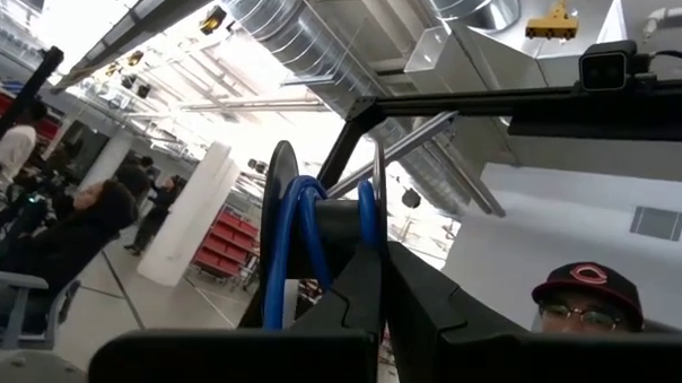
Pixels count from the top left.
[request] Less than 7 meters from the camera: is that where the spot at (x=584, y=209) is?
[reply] yes
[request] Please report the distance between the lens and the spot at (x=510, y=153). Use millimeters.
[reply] 3633 millimeters, roughly.
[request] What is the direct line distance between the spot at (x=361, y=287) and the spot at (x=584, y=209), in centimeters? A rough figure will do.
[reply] I get 382 centimeters.
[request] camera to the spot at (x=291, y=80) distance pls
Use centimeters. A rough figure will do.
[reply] I'd say 306 centimeters.
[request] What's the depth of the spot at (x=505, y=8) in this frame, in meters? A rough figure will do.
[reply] Roughly 1.54 meters.
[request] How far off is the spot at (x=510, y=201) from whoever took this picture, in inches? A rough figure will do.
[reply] Looks like 143 inches.
